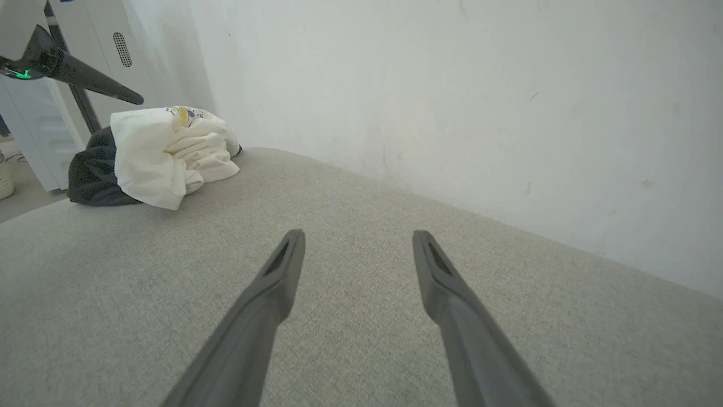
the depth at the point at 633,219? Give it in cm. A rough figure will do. 35 cm
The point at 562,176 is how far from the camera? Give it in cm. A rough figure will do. 38 cm
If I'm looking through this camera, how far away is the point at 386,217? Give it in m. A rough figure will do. 0.30 m
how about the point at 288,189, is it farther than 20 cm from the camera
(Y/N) Y
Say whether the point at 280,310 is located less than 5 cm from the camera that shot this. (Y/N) N
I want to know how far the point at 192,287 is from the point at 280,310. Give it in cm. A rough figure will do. 16 cm
